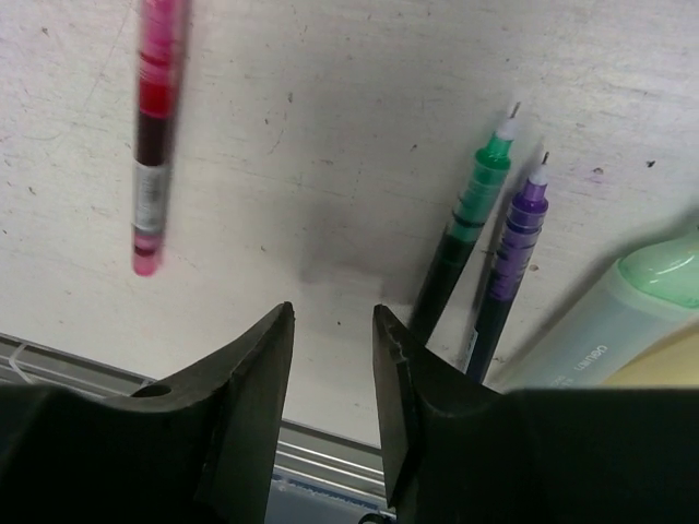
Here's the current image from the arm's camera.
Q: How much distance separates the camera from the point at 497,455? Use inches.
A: 1.6
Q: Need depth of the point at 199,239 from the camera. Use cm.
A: 15.9
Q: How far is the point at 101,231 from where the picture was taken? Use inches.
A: 6.7
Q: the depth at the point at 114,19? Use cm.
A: 10.8
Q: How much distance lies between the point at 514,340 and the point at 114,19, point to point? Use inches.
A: 6.1
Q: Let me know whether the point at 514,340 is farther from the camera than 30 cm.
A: No
